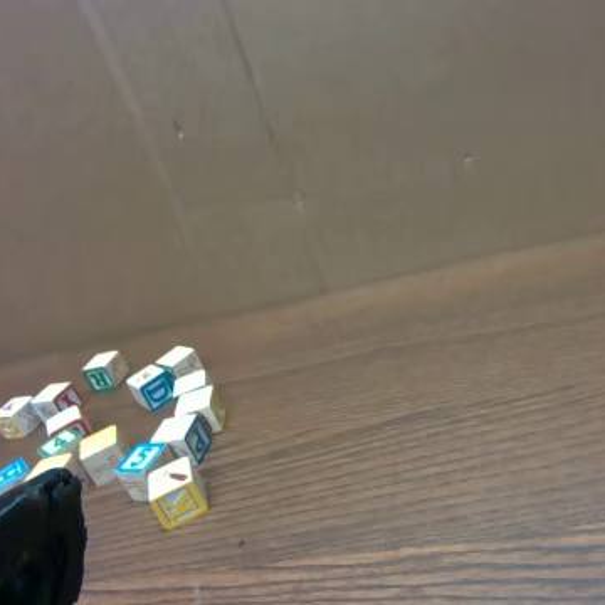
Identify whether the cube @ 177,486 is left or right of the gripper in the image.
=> Left.
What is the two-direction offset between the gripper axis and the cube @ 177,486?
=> Left: 12.9cm, down: 19.4cm.
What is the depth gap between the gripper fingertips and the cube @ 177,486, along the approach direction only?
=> 20.7cm.
